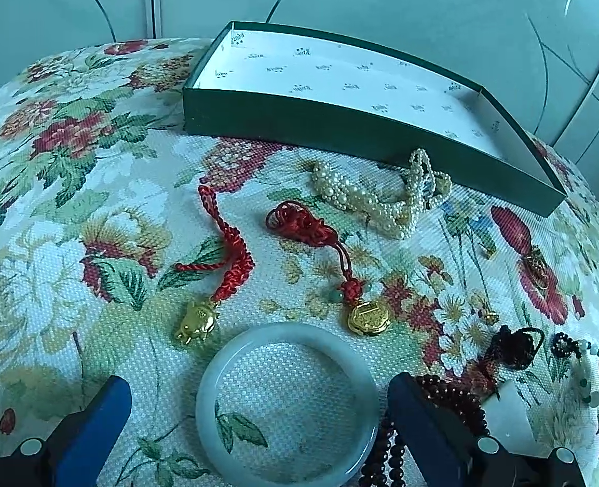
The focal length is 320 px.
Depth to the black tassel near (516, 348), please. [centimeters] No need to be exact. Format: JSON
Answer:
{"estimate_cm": 14}
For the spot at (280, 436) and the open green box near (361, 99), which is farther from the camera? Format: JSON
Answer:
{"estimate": "open green box near (361, 99)"}
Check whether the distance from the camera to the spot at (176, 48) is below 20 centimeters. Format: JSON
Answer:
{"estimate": false}
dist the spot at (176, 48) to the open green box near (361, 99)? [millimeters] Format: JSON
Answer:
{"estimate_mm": 226}
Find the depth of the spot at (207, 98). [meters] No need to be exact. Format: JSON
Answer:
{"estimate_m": 0.17}
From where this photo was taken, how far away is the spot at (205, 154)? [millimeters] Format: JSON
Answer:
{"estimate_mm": 187}
